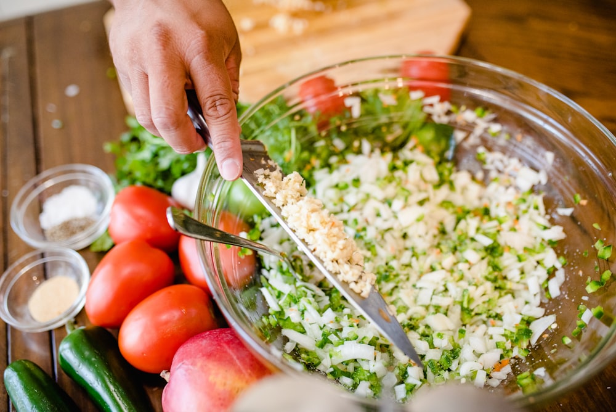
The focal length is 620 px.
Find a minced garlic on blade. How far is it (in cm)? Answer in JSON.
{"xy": [318, 229], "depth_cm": 42.1}
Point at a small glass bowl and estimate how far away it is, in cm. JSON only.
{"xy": [63, 229], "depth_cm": 55.9}
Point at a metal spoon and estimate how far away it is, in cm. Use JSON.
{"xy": [215, 234], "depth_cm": 41.5}
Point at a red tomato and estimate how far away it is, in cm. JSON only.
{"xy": [164, 326], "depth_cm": 44.9}
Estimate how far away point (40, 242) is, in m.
0.55
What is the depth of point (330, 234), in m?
0.42
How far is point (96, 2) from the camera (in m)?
0.77
